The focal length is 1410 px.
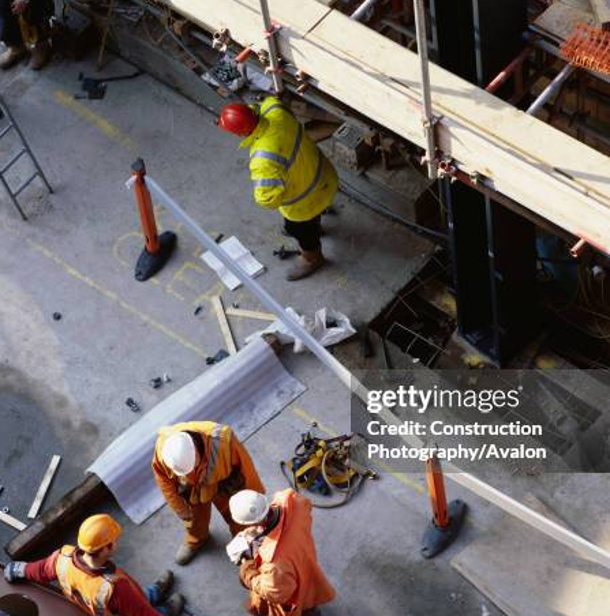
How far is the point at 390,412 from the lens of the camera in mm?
12871

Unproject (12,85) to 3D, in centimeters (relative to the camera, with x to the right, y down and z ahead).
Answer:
(-322, -246, 1548)

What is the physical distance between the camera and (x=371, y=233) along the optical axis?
551 inches

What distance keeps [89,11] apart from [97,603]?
24.1ft

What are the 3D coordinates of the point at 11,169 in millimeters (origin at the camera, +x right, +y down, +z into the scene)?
(-3082, -1455, 14760)

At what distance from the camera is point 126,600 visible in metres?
10.4

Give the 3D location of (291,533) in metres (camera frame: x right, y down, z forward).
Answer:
(-0.10, 1.64, 10.27)

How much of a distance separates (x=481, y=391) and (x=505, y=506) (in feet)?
7.67

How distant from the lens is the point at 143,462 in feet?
40.9

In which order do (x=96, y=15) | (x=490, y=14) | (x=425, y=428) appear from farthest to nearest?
(x=96, y=15) > (x=425, y=428) > (x=490, y=14)

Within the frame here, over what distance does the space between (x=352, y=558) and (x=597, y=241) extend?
11.8ft

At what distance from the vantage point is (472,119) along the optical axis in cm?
1041

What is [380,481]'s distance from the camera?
12.3m

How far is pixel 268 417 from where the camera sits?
12790mm

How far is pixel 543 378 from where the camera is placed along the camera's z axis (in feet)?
44.5

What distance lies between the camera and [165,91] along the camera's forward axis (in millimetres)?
15194

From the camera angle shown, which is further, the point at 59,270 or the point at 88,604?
the point at 59,270

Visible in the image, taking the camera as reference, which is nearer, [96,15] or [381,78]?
[381,78]

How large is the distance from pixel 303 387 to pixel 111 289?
2.30 meters

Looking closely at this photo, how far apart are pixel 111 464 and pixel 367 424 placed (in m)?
2.31

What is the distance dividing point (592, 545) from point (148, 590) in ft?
12.0

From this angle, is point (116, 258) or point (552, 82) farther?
point (116, 258)

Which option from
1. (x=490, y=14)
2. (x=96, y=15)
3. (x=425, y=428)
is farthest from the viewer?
(x=96, y=15)
